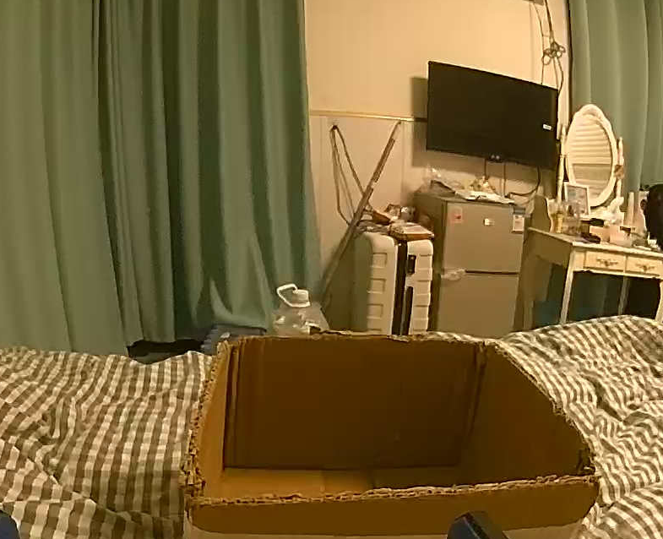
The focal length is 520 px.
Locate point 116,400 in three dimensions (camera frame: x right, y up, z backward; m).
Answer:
(-0.264, -0.158, -0.585)

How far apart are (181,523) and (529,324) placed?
2.360 meters

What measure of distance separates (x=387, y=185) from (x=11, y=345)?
1744 mm

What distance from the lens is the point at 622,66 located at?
2391 mm

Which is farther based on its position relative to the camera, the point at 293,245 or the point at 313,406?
the point at 293,245

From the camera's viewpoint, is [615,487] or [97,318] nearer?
[615,487]

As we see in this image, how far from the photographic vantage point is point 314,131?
2307 millimetres

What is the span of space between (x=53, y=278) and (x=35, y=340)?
22.7 centimetres

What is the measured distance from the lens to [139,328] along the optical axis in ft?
7.606

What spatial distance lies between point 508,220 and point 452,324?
50.6cm

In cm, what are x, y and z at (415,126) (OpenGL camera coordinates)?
(40.4, 67.3, -236.1)

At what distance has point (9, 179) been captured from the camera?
116.5 cm

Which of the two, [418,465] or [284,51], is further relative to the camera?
[284,51]

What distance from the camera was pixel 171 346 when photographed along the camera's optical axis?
234.2 centimetres

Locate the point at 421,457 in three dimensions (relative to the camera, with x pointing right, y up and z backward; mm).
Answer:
(99, -189, -510)

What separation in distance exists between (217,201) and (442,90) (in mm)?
1148

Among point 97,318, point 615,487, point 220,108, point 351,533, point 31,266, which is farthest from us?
point 220,108

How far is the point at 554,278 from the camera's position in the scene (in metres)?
2.305

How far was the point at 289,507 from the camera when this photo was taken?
252 millimetres

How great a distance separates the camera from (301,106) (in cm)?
223.7

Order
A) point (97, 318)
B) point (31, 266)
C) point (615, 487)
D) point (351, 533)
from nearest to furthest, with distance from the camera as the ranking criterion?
point (351, 533)
point (615, 487)
point (31, 266)
point (97, 318)

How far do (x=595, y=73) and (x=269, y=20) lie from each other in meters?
1.681

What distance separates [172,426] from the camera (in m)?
0.542
